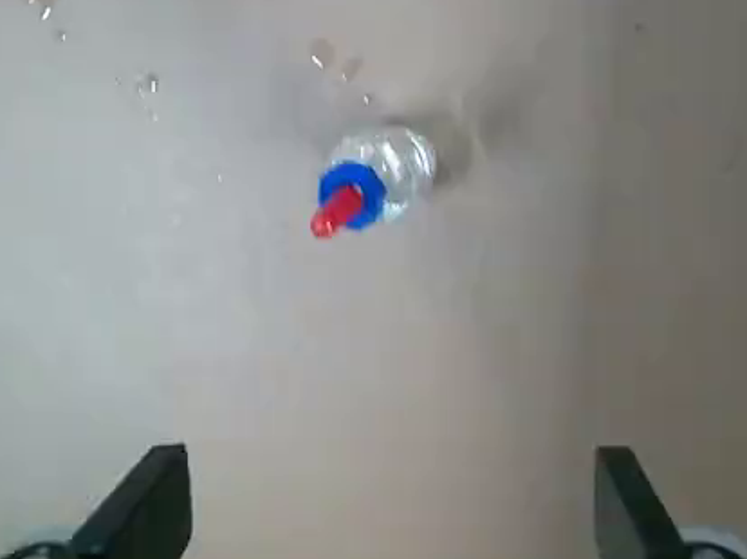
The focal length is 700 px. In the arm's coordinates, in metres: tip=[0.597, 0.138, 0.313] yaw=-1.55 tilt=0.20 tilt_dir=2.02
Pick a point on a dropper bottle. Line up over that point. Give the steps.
Dropper bottle: pixel (368, 184)
Where the gripper would land: (510, 201)
Offset right in the picture ≈ -0.065 m
Offset up in the picture ≈ 0.026 m
Picture right, in the arm's axes = (cos(yaw), sin(yaw)) = (cos(-1.55), sin(-1.55)) = (0.021, -1.000)
Picture up, in the arm's axes = (-sin(yaw), cos(yaw)) = (1.000, 0.021)
Move = offset right × picture right + offset up × picture up = -0.065 × (0.021, -1.000) + 0.026 × (1.000, 0.021) = (0.025, 0.066) m
New position = tip + move = (0.597, 0.138) + (0.025, 0.066) = (0.622, 0.204) m
Length of the move = √(0.025² + 0.066²) = 0.071 m
Lined up to begin with (within 0.02 m)? 0.071 ≥ 0.02, so no
